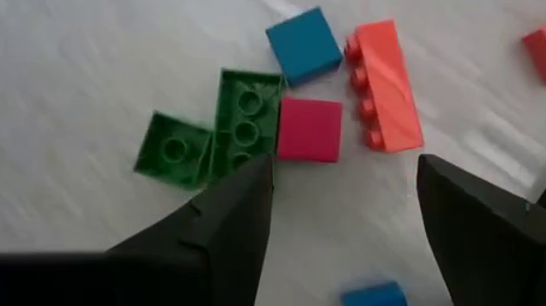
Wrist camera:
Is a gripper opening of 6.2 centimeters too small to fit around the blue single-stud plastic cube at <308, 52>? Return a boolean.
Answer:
false
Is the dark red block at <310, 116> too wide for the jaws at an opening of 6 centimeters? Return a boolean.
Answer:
false
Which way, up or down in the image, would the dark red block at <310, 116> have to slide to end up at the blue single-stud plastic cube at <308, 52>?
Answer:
up
